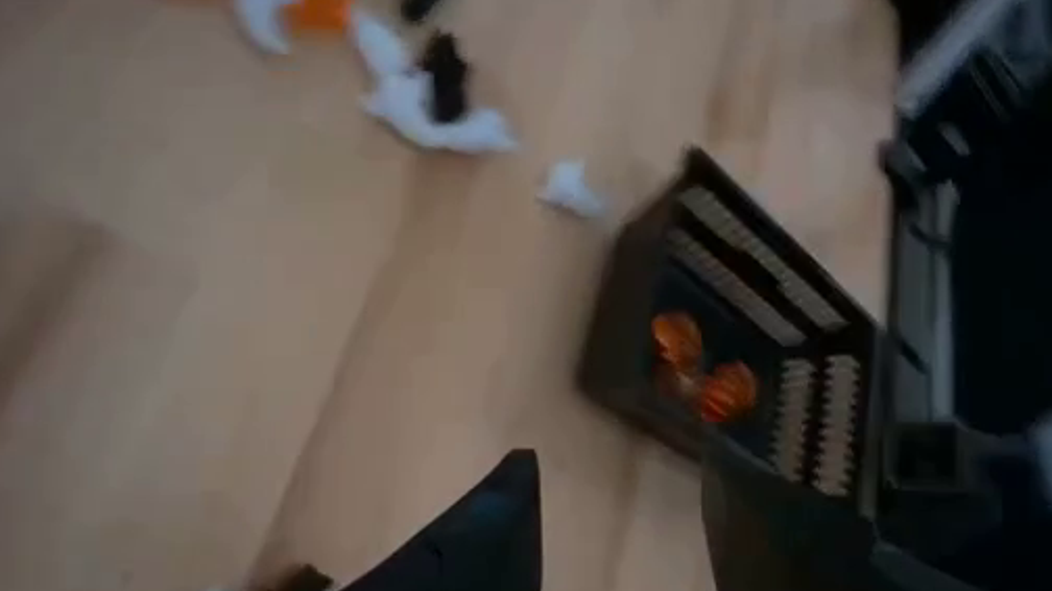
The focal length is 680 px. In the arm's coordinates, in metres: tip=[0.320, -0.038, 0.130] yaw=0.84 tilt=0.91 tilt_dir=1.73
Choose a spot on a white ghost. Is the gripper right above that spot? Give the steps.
White ghost: at (570, 195)
Spot straight below the gripper: (331, 535)
Gap right in the picture ≈ 0.082 m
Gap up in the picture ≈ 0.146 m
Picture right, in the arm's axes = (cos(yaw), sin(yaw)) = (cos(0.84), sin(0.84)) = (0.667, 0.745)
Picture up, in the arm's axes = (-sin(yaw), cos(yaw)) = (-0.745, 0.667)
Move = gap right × picture right + gap up × picture up = 0.082 × (0.667, 0.745) + 0.146 × (-0.745, 0.667) = (-0.054, 0.158) m
Target = tip + move = (0.320, -0.038) + (-0.054, 0.158) = (0.266, 0.120) m
Length of the move = √((-0.054)² + 0.158²) = 0.167 m
Lined up (within 0.02 m)? 0.167 ≥ 0.02, so no
